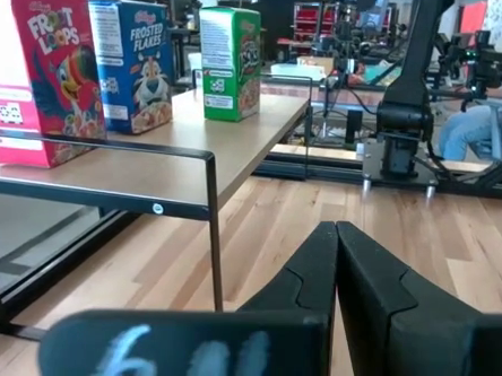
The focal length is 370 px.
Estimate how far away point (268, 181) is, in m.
0.648
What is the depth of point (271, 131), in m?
0.399
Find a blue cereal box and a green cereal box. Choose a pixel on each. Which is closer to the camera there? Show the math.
Blue cereal box: at (133, 49), depth ≈ 33.3 cm
Green cereal box: at (228, 24), depth ≈ 40.2 cm
Comparison: 33.3 < 40.2
Closer to the camera: blue cereal box
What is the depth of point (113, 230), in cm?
45.5
